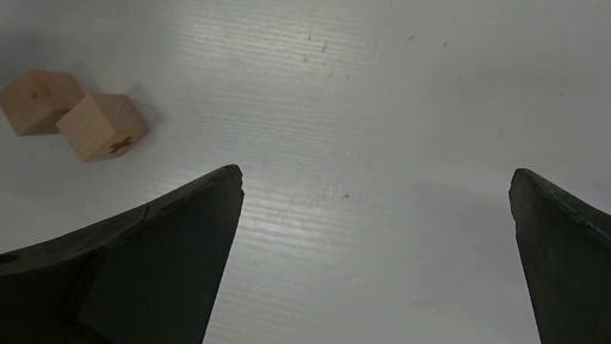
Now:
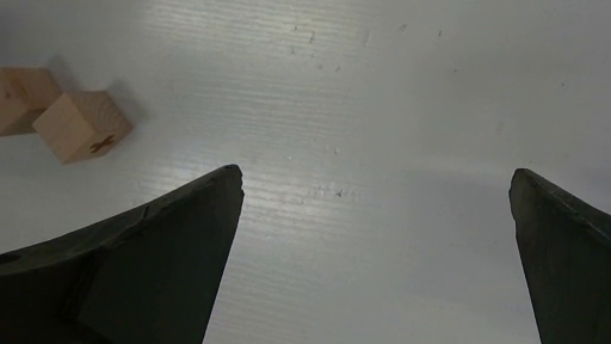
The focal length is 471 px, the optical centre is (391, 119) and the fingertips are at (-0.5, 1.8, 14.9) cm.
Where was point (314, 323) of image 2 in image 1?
[320, 322]
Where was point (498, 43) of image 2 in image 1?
[501, 55]
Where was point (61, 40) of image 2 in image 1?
[85, 47]
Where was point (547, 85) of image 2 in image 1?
[547, 95]
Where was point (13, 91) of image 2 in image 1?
[39, 92]
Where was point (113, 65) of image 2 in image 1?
[133, 70]
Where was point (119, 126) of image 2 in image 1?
[137, 128]
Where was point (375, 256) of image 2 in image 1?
[381, 257]
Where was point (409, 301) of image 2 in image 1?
[414, 303]
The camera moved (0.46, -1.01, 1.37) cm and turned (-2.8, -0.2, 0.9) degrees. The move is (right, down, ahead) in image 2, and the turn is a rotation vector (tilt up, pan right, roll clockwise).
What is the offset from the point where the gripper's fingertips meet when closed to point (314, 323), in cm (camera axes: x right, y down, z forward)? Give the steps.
Same point in image 1: (320, 322)
Lens distortion: small
Without the rotation = (320, 322) rotated by (2.8, 0.2, -0.9) degrees = (326, 296)
Parallax in y = 296 - 323 = -27 px
Pixels from centre = 296 - 119 = 177 px
Depth = (focal length × move down - pixels from centre × move ahead) / parallax = (471 × (-1.01) - 177 × 1.37) / (-27) = (-475.71 - 242.49) / (-27) = -718.2 / (-27) = 26.6 cm
Right of the camera = (x - centre x) × depth / focal length = (314 - 391) × 26.6 / 471 = -4.3 cm
Down from the camera = (y - centre y) × depth / focal length = (323 - 119) × 26.6 / 471 = 11.5 cm
From the fingertips = (right, down, depth) - fingertips = (-4.3, 11.5, 26.6) - (-0.5, 1.8, 14.9) = (-3.8, 9.7, 11.7) cm
Is that point where the fingertips would close? no
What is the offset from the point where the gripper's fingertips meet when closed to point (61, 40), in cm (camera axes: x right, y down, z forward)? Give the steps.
Same point in image 1: (85, 47)
Lens distortion: small
Without the rotation = (85, 47) rotated by (2.8, 0.2, -0.9) degrees = (83, 28)
Parallax in x = 83 - 61 = 22 px
Pixels from centre = 83 - 391 = -308 px
Depth = (focal length × move right - pixels from centre × move ahead) / parallax = (471 × 0.46 - (-308) × 1.37) / 22 = (216.66 - (-421.96)) / 22 = 638.62 / 22 = 29.0 cm
Right of the camera ≈ -20.6 cm
Down from the camera ≈ -4.9 cm
From the fingertips = (right, down, depth) - fingertips = (-20.6, -4.9, 29.0) - (-0.5, 1.8, 14.9) = (-20.1, -6.7, 14.1) cm
Is that point where the fingertips would close? no
